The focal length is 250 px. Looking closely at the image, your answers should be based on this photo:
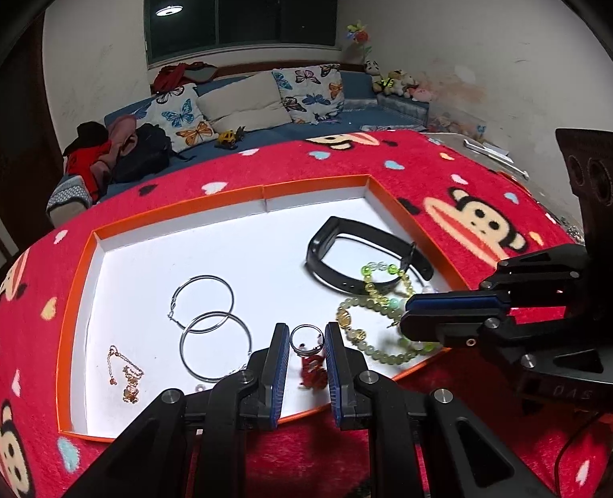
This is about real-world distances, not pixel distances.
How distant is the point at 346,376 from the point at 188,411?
5.7cm

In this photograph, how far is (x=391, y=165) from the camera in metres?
0.341

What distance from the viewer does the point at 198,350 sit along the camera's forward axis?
0.141 metres

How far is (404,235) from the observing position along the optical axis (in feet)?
0.706

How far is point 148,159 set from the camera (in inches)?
38.28

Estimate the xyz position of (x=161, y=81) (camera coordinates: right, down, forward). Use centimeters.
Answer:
(-98.8, -117.2, 117.4)

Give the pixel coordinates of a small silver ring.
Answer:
(305, 339)

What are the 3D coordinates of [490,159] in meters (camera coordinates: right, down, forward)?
(0.480, -0.246, 0.481)

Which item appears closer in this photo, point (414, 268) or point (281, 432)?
point (281, 432)

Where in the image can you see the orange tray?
(81,269)

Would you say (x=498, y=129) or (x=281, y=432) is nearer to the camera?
(x=281, y=432)

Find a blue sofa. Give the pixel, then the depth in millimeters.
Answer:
[348,108], 1834 millimeters

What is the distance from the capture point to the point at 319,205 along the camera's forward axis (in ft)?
0.830

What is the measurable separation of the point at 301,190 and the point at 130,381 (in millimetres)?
223

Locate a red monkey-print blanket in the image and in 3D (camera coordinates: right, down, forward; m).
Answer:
[468, 179], at (0.272, -0.122, 0.340)

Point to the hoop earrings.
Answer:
(211, 328)

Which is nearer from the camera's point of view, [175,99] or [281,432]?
[281,432]

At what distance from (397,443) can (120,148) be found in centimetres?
147.0

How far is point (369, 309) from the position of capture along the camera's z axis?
0.553ft

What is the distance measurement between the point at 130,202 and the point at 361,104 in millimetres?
2144

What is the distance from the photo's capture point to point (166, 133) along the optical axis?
1.159 m

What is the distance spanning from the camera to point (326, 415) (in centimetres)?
11.7
